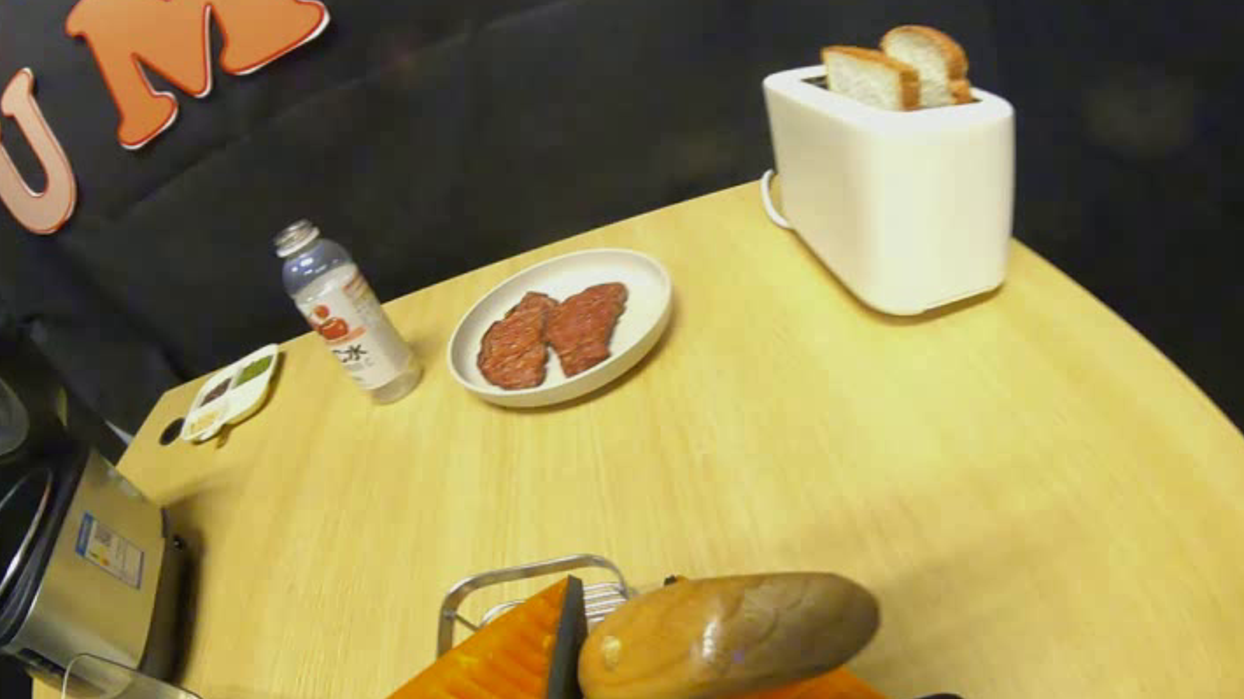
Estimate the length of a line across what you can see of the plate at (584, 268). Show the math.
Physical span ≈ 19.5 cm
Edges: (455, 374), (669, 283)
Span in pixels = √((669 - 455)² + (374 - 283)²) = 233 px
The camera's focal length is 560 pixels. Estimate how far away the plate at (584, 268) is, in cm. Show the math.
Depth = focal length · physical span / span in pixels = 560 · 19.5 / 233 = 46.9 cm
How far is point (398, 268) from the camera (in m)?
0.679
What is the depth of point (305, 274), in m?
0.404
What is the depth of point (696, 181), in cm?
63.6
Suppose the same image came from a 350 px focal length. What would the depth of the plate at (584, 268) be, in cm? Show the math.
Depth = focal length · physical span / span in pixels = 350 · 19.5 / 233 = 29.3 cm
